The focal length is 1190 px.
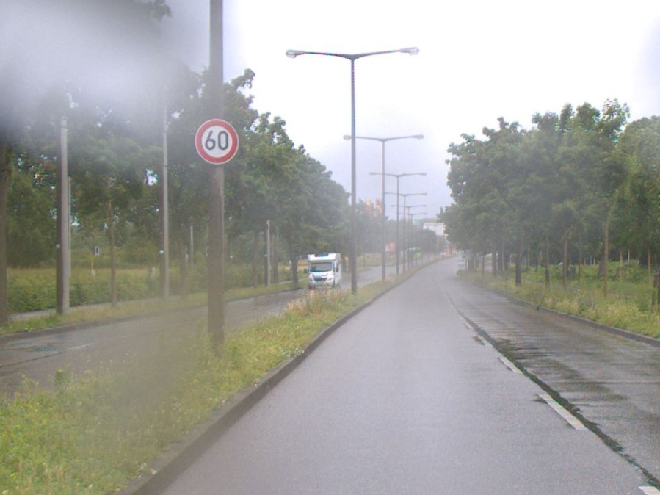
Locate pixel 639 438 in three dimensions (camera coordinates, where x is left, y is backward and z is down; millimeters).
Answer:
(-2784, -10484, 1636)

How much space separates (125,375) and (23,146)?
26389 mm

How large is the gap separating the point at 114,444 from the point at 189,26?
9.18 m

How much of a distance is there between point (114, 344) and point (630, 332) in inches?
547

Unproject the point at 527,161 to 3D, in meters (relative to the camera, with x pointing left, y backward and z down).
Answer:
(-8.56, -51.04, -3.57)

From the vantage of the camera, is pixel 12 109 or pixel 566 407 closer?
pixel 566 407

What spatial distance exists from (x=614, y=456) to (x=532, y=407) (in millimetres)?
3132

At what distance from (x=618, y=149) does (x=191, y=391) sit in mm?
29763

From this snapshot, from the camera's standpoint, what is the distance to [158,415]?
9806 millimetres

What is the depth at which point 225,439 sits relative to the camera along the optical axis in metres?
10.4

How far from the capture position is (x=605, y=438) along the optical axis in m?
10.6

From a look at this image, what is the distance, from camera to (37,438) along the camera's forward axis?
340 inches

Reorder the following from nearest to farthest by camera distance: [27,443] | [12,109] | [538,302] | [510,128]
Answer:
1. [27,443]
2. [12,109]
3. [538,302]
4. [510,128]

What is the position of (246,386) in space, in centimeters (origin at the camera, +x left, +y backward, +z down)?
(91, -1310, 146)

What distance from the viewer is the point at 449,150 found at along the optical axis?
6998 centimetres

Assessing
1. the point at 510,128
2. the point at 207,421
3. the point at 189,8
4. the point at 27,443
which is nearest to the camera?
the point at 27,443

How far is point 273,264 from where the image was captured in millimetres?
16670

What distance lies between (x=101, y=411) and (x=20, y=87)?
20.6 m

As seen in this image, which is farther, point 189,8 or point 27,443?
point 189,8

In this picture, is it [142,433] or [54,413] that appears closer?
[142,433]

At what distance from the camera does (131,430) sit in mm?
9118

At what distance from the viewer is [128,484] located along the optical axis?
7.03m

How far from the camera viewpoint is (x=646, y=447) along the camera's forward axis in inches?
388
